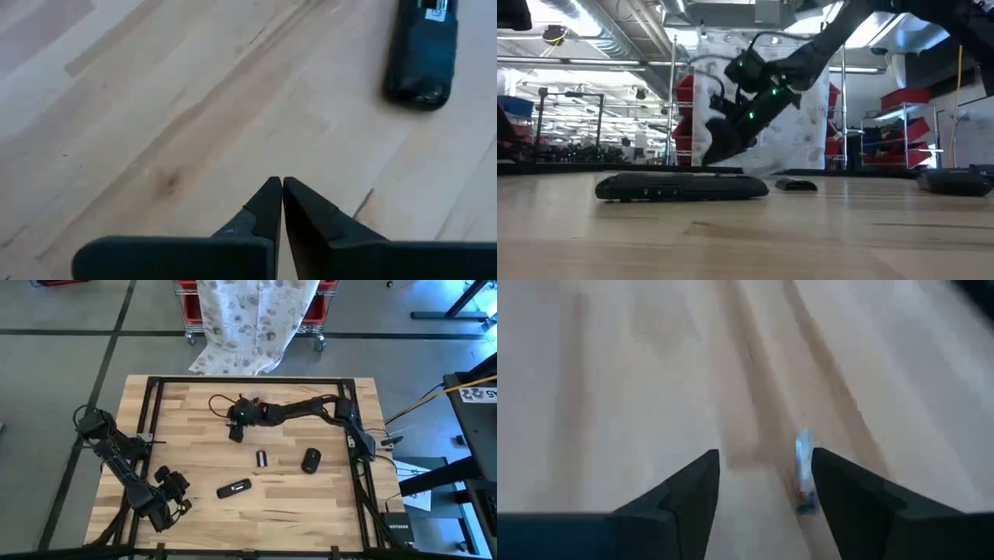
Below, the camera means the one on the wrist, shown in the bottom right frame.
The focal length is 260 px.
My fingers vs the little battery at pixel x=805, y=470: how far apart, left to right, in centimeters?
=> right 2.0 cm
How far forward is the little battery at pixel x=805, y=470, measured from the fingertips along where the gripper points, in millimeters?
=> 15 mm
